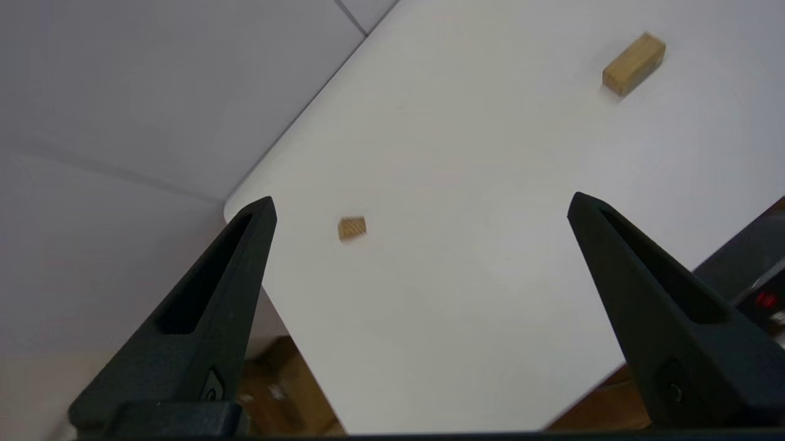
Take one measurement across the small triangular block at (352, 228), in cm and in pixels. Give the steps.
Actual size ≈ 4.6 cm
Opposite edges: (337, 230), (366, 227)
Size in pixels = sqrt((366 - 337)^2 + (230 - 227)^2) = 29 px
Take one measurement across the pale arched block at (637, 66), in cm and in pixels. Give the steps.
Actual size ≈ 4.2 cm
Opposite edges: (623, 51), (646, 77)
Size in pixels = sqrt((646 - 623)^2 + (77 - 51)^2) = 35 px
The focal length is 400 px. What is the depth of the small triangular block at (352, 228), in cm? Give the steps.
Depth = focal length * actual size / size in pixels = 400 * 4.6 / 29 = 63.4 cm
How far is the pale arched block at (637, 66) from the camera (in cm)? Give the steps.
Depth = focal length * actual size / size in pixels = 400 * 4.2 / 35 = 48.0 cm
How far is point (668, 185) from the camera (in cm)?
43.5
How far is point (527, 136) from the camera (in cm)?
51.6
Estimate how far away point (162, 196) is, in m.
0.66
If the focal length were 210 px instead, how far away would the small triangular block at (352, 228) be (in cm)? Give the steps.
Depth = focal length * actual size / size in pixels = 210 * 4.6 / 29 = 33.3 cm
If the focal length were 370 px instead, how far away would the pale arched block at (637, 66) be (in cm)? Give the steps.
Depth = focal length * actual size / size in pixels = 370 * 4.2 / 35 = 44.4 cm
